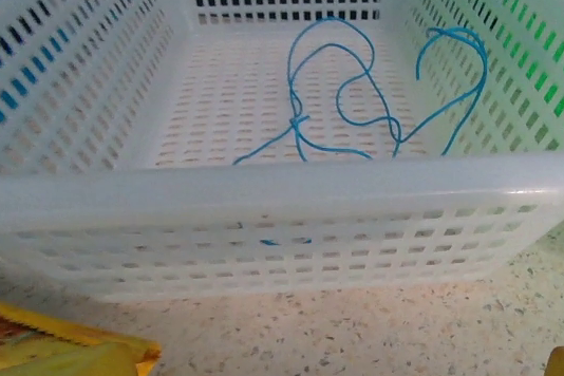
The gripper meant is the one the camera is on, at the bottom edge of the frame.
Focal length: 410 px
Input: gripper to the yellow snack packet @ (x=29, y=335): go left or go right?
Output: Left!
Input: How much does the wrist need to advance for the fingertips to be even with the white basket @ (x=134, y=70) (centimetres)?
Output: Something like 22.0 centimetres.
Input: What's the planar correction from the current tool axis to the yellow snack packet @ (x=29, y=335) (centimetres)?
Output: It's 10.2 centimetres to the left and 2.2 centimetres down in the gripper's frame.
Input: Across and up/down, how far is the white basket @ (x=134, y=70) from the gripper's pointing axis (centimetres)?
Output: The alignment correction needed for the white basket @ (x=134, y=70) in the gripper's frame is 13.9 centimetres to the left and 3.7 centimetres up.
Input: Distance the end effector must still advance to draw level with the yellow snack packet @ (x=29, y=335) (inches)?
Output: Estimated 1.3 inches.
